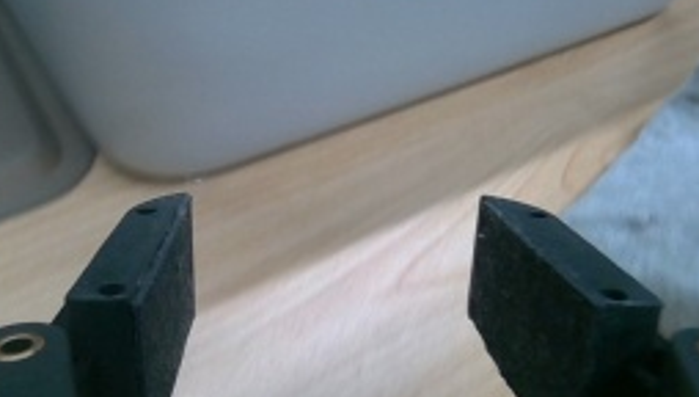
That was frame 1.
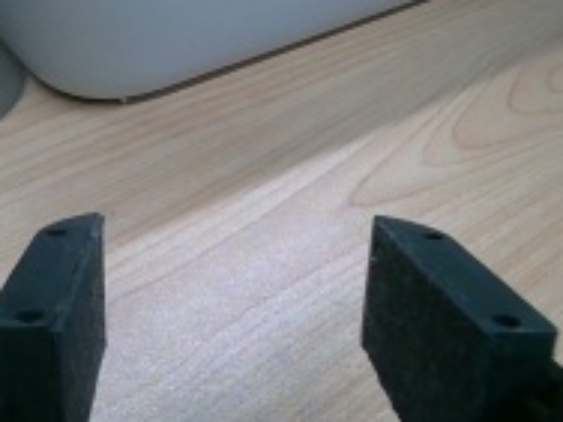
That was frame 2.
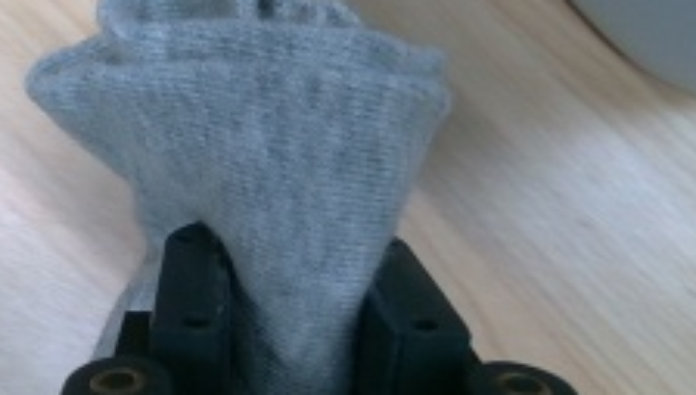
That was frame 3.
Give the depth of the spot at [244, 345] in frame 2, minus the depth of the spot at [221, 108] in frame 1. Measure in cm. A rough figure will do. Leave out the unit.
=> -2
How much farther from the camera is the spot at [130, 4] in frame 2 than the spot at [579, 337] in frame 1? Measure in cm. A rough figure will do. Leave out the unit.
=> 9
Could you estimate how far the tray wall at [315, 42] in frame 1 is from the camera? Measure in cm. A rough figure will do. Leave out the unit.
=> 17
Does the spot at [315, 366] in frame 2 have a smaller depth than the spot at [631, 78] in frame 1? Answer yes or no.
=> Yes.
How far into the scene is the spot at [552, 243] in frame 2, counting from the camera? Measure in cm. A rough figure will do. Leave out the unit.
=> 19
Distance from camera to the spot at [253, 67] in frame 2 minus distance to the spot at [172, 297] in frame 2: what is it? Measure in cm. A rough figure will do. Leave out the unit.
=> 7
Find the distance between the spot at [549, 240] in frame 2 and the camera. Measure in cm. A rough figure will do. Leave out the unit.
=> 19
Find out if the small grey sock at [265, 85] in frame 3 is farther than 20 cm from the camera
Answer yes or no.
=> No.
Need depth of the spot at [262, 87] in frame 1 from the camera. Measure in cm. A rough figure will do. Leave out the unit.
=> 17
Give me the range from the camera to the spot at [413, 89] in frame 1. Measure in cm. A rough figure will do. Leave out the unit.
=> 22
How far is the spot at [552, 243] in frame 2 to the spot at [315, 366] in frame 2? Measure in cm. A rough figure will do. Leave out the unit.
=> 8
